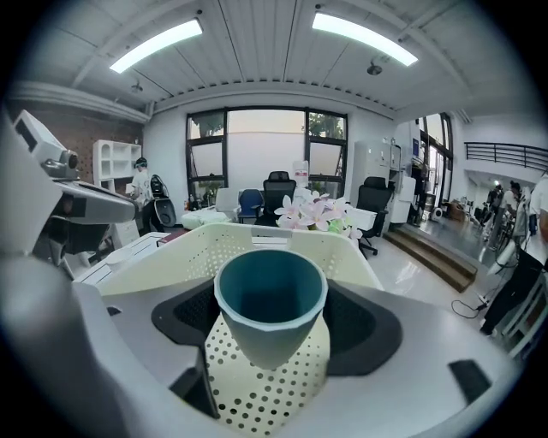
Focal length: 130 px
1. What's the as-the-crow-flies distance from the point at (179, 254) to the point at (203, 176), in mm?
2968 mm
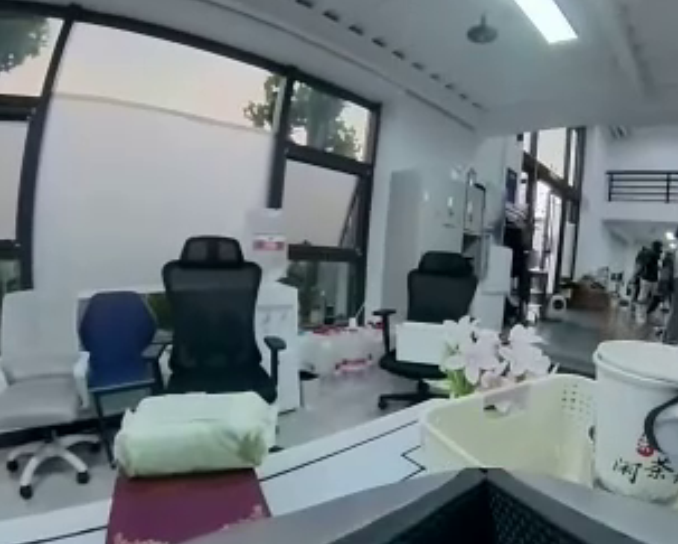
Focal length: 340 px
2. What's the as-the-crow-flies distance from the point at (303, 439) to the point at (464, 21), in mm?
3043 mm
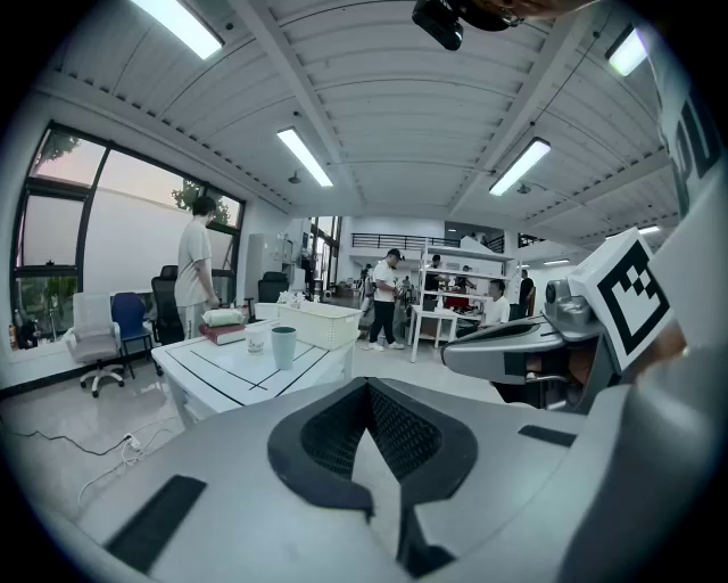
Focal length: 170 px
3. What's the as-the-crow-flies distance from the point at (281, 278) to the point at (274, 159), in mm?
1930 mm
